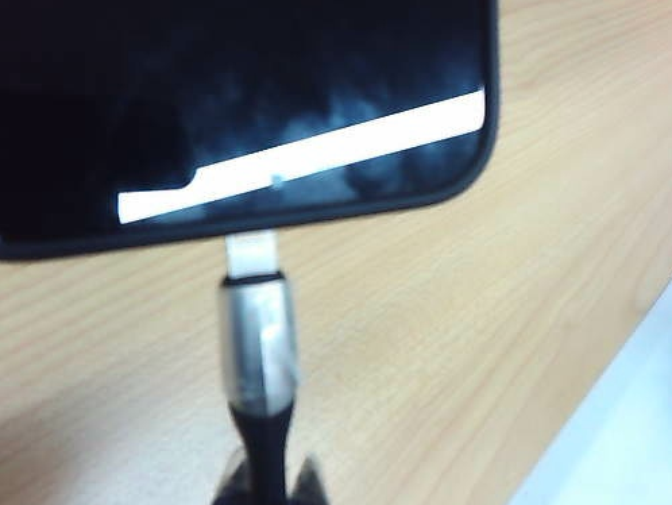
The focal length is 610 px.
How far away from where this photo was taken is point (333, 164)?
0.080m

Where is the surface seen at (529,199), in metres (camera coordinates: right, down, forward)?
(0.089, -0.025, 0.282)

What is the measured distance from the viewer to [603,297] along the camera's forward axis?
0.302 meters

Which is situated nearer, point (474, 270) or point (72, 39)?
point (72, 39)

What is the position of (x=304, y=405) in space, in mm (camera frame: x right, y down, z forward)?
(-9, 45, 179)

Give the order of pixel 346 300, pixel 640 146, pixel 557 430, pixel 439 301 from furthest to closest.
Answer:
pixel 640 146
pixel 557 430
pixel 439 301
pixel 346 300

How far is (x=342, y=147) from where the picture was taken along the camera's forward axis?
0.264 feet

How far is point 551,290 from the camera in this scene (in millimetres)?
275

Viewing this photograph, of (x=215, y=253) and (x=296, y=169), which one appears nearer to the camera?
(x=296, y=169)

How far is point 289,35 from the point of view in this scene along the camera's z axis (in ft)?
0.247

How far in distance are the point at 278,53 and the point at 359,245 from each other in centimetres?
13.6

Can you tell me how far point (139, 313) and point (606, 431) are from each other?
22.0 cm

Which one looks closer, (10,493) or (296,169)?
(296,169)

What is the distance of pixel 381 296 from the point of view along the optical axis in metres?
0.209

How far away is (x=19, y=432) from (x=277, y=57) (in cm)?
10.4

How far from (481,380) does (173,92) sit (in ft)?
0.617

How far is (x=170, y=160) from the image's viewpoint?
0.072m

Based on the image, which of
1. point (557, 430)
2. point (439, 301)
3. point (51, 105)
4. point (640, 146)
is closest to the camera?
point (51, 105)

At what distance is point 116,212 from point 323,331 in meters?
0.125

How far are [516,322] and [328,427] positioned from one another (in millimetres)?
106

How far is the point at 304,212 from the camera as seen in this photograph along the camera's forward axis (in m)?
0.080

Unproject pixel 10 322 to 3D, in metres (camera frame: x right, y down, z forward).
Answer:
(-0.072, 0.015, 0.136)

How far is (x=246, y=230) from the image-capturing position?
0.077 meters
